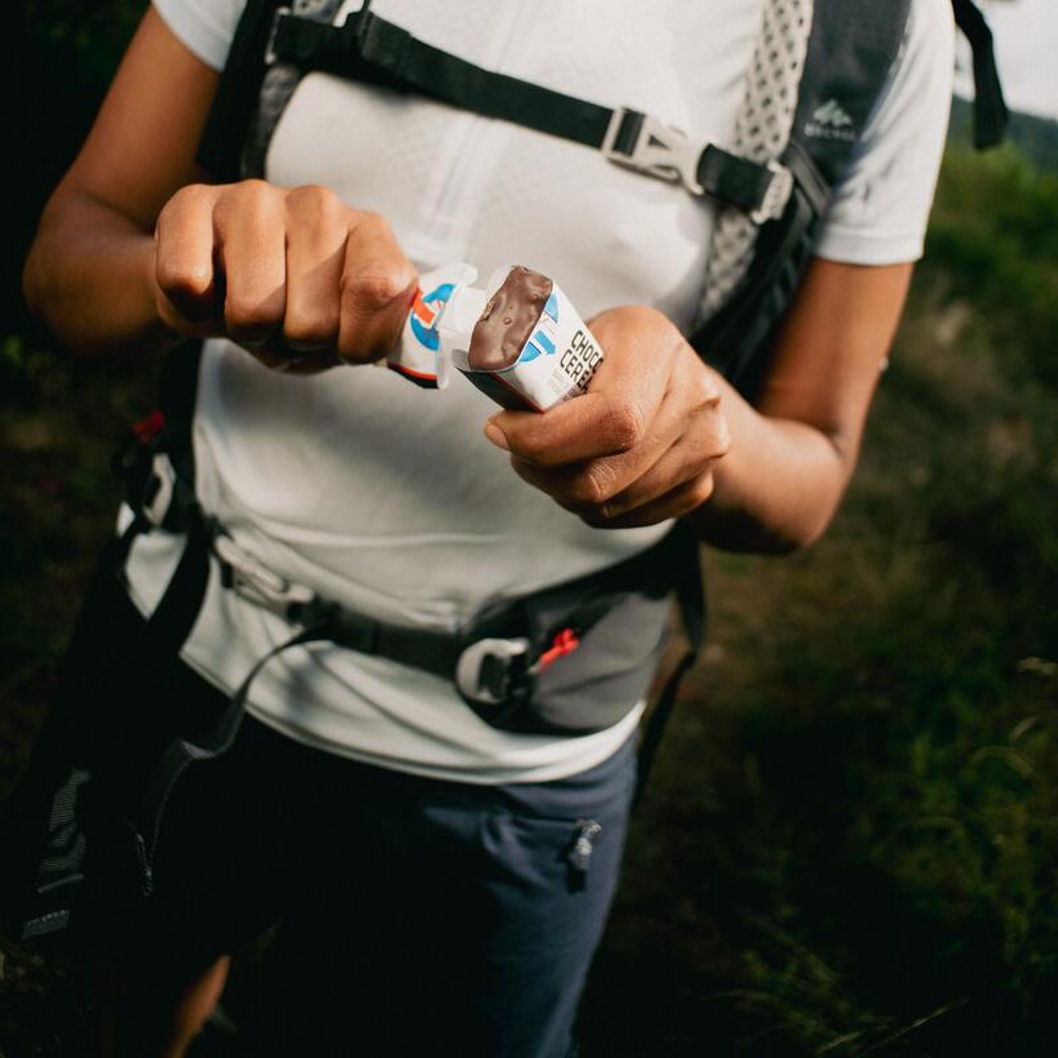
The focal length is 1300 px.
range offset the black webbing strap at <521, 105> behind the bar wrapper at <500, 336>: 4.4 inches
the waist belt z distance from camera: 29.3 inches
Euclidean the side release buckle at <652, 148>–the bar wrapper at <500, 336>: 6.9 inches
